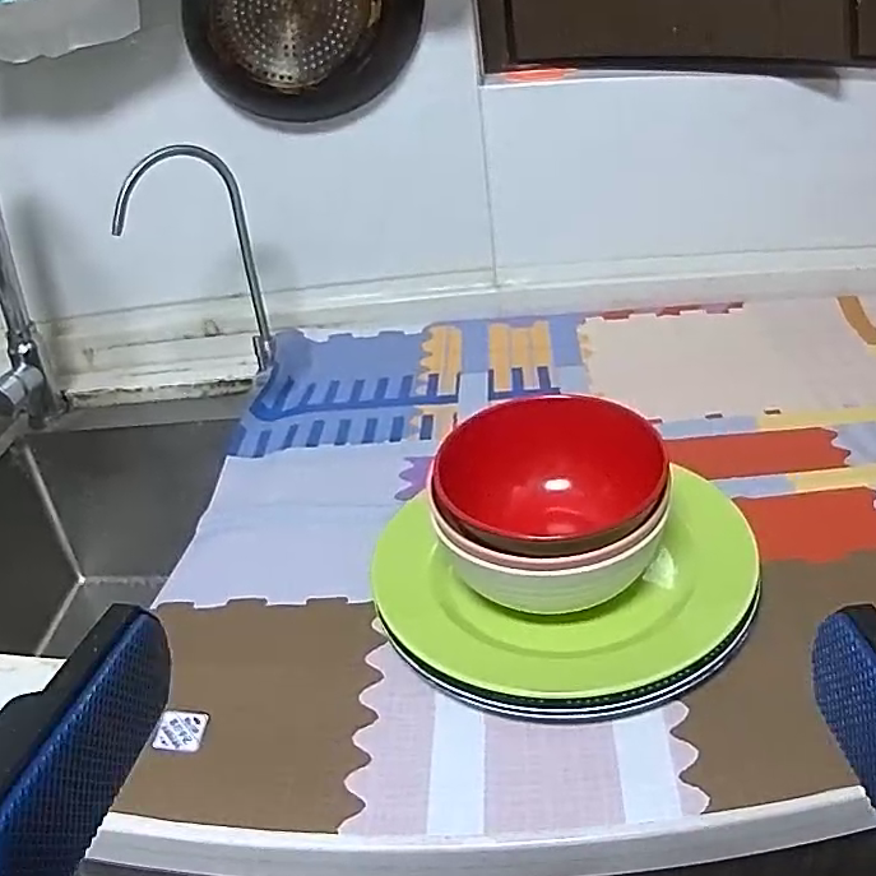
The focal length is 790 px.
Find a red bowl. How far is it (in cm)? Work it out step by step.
Location: (538, 473)
Endpoints: (431, 474), (668, 474)
Size in the image = 668 - 431 = 237 px
Physical size ~ 12.2 cm
Distance from the camera = focal length * physical size / size in the image = 790 * 12.2 / 237 = 40.7 cm
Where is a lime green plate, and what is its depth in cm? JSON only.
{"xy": [694, 593], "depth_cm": 40.7}
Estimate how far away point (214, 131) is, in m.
0.710
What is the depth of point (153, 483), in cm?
73.8
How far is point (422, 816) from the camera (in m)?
0.311
